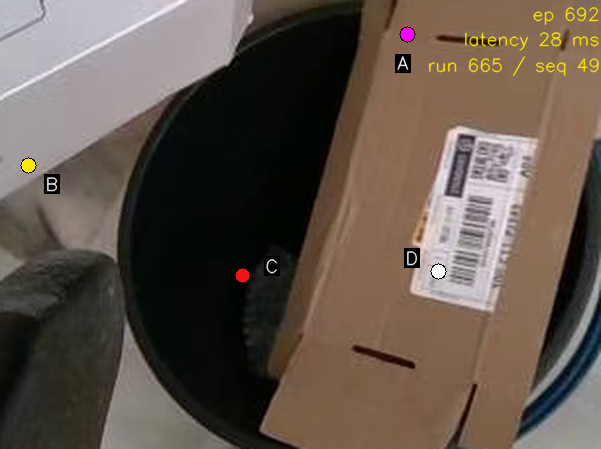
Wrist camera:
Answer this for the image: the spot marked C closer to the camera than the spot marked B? no
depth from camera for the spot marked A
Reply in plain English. 45 centimeters, roughly.
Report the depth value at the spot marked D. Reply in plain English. Estimated at 41 centimeters.
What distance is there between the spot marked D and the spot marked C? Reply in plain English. About 19 centimeters, straight-line.
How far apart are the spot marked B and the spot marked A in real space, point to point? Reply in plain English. It's about 26 centimeters.
